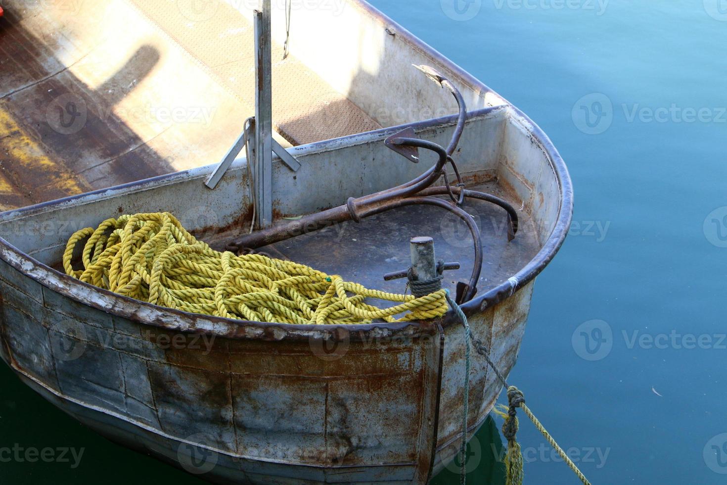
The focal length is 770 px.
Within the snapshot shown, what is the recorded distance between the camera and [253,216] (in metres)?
3.80

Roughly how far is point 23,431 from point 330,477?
1722 millimetres

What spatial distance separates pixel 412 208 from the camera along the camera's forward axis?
13.1ft

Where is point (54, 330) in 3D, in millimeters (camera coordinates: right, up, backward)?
(-1256, -357, -3115)

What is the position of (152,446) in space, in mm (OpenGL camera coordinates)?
(-912, -878, -3305)

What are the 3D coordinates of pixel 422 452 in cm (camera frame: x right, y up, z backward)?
(23, -83, -304)

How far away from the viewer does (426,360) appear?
2820 millimetres

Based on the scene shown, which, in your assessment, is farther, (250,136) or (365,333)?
(250,136)

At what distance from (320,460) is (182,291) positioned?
34.2 inches

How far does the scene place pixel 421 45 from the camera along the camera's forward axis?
4.50 metres

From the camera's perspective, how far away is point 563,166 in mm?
3562

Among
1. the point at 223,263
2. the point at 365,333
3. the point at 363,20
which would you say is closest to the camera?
the point at 365,333

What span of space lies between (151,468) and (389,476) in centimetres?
126

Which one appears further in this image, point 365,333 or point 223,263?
point 223,263

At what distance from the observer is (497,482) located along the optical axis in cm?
382

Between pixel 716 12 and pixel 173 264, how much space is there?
7415 millimetres

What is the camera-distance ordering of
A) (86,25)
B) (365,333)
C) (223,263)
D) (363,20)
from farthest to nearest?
(86,25), (363,20), (223,263), (365,333)

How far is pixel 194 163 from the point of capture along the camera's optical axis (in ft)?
16.6

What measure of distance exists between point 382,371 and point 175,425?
90cm

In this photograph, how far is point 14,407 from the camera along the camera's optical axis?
3.96 meters

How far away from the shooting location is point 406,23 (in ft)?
26.9

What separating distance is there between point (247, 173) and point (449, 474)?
1.77 m

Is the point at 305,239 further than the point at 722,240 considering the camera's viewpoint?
No
